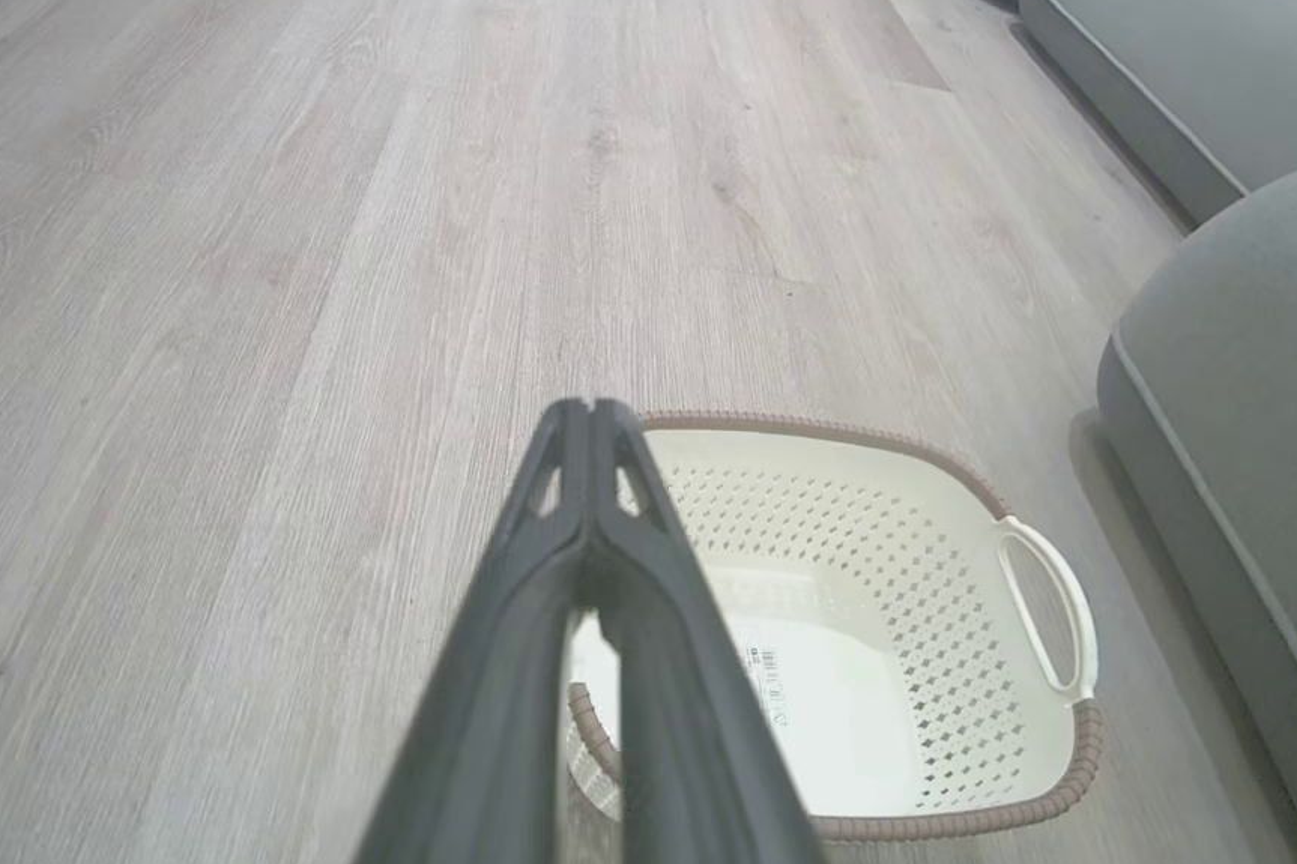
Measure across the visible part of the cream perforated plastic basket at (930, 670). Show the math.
Actual span ≈ 24.4 cm
Edge pixels: (824, 424), (999, 828)
Span in pixels = √((999 − 824)² + (828 − 424)²) = 440 px
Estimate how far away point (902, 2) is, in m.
1.675
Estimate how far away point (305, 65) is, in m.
0.993
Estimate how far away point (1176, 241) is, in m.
1.126
